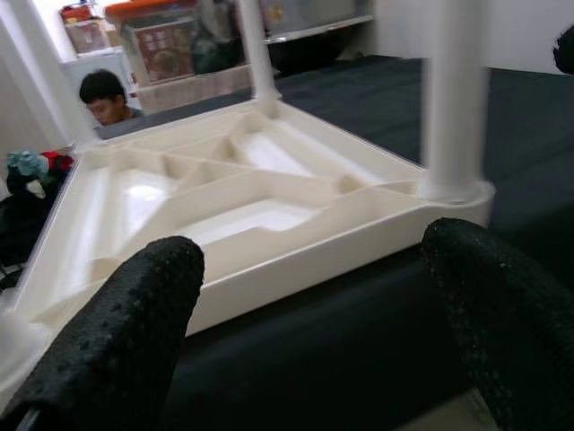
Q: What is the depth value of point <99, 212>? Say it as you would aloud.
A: Sixteen inches
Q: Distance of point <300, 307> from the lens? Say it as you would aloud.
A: Ten inches
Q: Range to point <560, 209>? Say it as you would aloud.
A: Twelve inches
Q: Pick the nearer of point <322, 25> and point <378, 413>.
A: Point <378, 413>
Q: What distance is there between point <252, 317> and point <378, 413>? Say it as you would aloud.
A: Four inches
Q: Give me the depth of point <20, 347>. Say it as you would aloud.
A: Eight inches
